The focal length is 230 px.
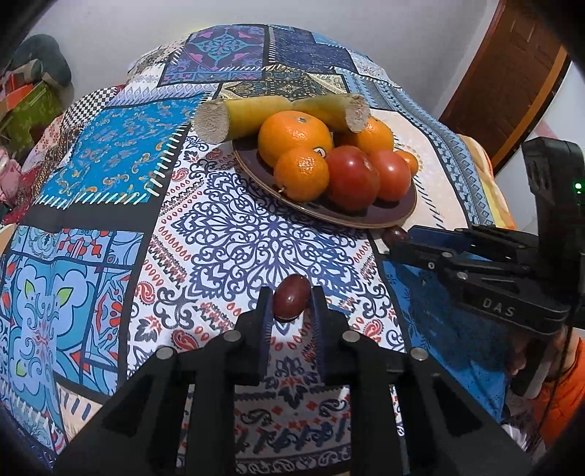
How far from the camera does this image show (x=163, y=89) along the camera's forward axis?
289 millimetres

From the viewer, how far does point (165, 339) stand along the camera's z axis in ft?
0.325

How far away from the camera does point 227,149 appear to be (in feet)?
0.652

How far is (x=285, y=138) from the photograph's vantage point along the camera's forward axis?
0.158 metres

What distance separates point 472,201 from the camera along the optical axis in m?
0.241

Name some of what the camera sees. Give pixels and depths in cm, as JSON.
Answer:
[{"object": "brown plate", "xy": [384, 216], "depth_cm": 18.0}]

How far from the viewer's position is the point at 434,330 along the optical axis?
0.136 m

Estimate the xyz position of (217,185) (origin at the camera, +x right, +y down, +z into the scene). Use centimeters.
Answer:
(-6.1, -4.1, 17.0)

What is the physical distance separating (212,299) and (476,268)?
159mm

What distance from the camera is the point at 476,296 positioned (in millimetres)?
85

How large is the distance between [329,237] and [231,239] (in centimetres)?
7.0

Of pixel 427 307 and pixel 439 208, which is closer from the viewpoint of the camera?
pixel 427 307

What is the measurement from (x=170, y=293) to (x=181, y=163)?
0.395 ft

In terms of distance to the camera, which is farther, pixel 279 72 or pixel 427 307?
pixel 279 72

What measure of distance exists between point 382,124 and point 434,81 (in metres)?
2.072

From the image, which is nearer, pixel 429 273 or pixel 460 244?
pixel 460 244

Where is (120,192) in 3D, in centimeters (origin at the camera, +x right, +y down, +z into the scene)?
(-15.0, -3.8, 15.0)

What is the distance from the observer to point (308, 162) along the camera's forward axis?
139mm
